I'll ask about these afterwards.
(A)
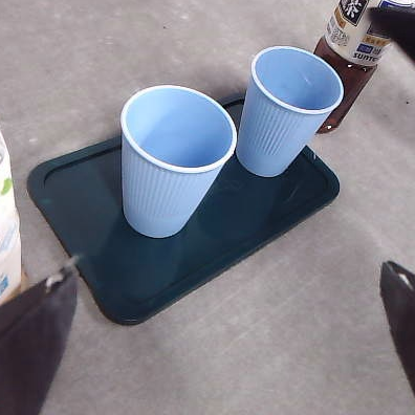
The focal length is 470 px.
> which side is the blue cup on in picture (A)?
right
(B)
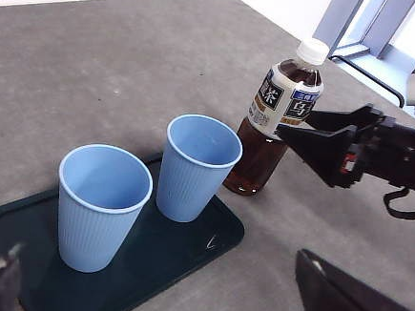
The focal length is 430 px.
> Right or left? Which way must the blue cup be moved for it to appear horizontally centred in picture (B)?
right
